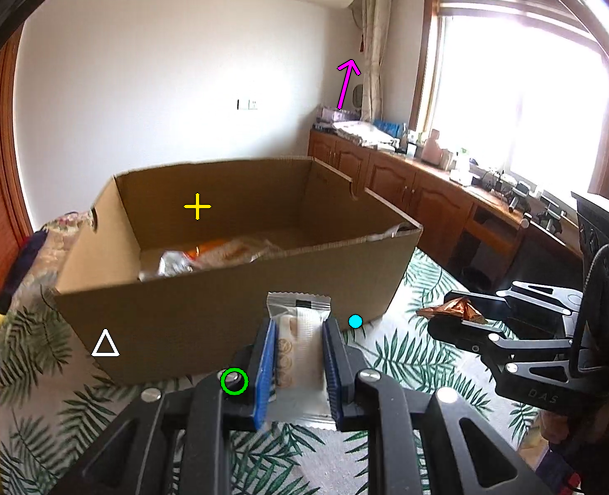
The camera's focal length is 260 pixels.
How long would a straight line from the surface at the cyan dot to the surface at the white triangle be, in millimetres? 233
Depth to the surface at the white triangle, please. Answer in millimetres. 128
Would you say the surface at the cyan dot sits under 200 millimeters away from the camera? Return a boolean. false
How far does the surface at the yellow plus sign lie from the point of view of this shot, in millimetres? 338
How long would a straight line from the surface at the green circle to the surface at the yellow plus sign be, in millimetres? 314
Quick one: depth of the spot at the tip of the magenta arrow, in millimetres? 1855
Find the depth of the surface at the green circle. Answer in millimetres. 71
